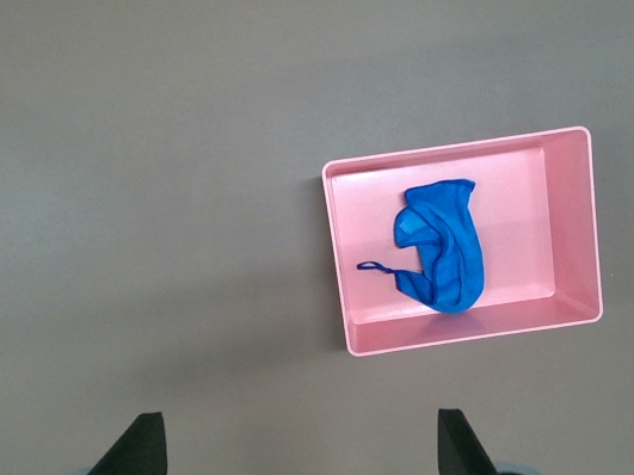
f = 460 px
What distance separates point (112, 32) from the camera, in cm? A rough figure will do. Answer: 63cm
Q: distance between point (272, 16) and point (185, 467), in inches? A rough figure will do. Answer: 26in
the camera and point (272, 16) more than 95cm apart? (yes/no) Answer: No
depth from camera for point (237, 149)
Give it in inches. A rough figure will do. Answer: 25in
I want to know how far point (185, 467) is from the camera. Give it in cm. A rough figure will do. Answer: 70cm
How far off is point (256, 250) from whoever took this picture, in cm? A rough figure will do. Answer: 66cm
